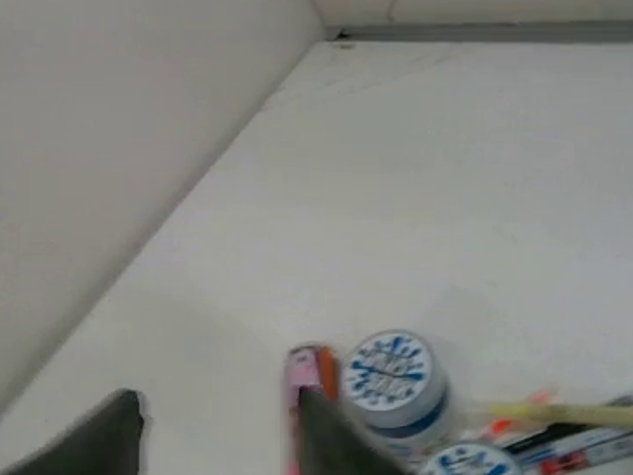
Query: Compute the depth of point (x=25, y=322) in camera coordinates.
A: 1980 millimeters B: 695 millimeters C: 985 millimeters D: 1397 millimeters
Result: B
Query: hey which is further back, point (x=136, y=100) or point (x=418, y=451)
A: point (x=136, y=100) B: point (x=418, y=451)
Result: A
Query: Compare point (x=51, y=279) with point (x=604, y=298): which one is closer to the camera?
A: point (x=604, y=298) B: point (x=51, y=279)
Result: A
